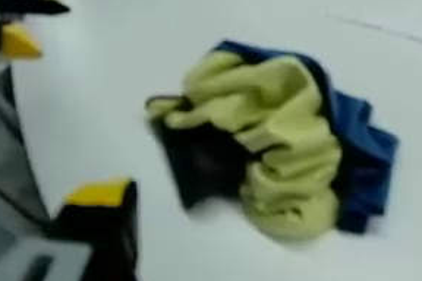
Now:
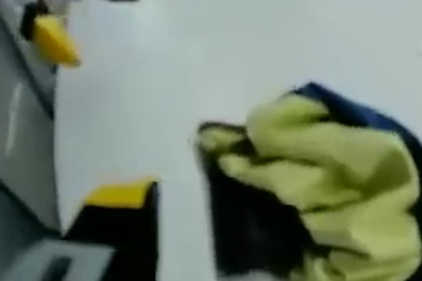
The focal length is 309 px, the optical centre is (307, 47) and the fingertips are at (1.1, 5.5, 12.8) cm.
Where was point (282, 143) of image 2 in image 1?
[209, 87]
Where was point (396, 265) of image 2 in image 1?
[319, 156]
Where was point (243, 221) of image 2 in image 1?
[192, 155]
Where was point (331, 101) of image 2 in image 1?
[243, 51]
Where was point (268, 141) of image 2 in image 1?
[199, 89]
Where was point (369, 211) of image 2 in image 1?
[282, 112]
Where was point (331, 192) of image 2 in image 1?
[254, 111]
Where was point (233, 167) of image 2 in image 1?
[176, 119]
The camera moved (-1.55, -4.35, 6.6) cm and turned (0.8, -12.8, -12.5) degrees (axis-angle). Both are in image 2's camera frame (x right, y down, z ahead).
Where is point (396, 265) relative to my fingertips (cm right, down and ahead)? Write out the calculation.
Match in image 1: (319, 156)
Lens distortion: too large to triangulate
Estimated depth ≈ 14.9 cm
Right of the camera ≈ 5.4 cm
Down from the camera ≈ 13.4 cm
From the fingertips = (right, down, depth) − fingertips = (5.4, 13.4, 14.9) − (1.1, 5.5, 12.8) = (4.3, 7.9, 2.1) cm
Between the fingers? no
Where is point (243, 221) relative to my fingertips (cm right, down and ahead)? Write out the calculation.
Match in image 1: (192, 155)
Lens distortion: too large to triangulate
Estimated depth ≈ 18.3 cm
Right of the camera ≈ -4.3 cm
Down from the camera ≈ 11.8 cm
From the fingertips = (right, down, depth) − fingertips = (-4.3, 11.8, 18.3) − (1.1, 5.5, 12.8) = (-5.4, 6.3, 5.5) cm
Between the fingers? no
